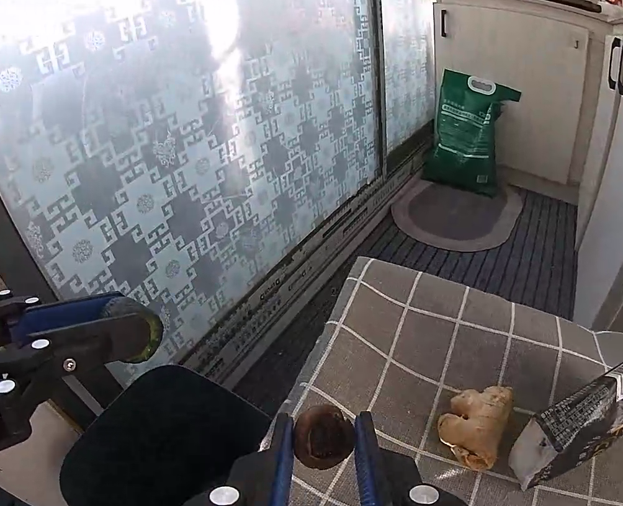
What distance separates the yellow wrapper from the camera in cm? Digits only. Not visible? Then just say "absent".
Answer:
absent
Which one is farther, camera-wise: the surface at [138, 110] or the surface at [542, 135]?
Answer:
surface at [542, 135]
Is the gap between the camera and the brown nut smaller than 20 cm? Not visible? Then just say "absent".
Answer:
Yes
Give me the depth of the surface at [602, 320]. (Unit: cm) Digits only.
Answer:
46.9
